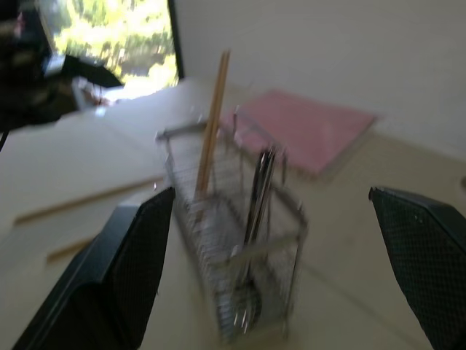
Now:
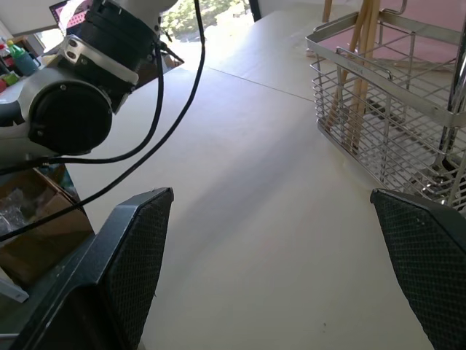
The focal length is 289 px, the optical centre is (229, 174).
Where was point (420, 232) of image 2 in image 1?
on the gripper
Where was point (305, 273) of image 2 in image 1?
out of view
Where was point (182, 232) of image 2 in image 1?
out of view
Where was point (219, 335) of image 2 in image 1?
out of view
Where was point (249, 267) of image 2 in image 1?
out of view
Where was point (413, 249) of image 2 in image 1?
on the gripper
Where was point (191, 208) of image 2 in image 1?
[15, 316]
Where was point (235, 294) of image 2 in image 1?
out of view
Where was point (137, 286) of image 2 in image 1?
on the gripper
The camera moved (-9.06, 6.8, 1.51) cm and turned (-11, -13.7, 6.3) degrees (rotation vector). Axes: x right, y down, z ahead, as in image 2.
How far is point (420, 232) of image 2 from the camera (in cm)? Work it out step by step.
Match in image 1: it moves with the camera, so can't triangulate
Depth by eye ≈ 7.5 cm
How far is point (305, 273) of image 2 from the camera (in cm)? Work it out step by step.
Match in image 1: out of view, so can't triangulate
Depth by eye ≈ 26.8 cm
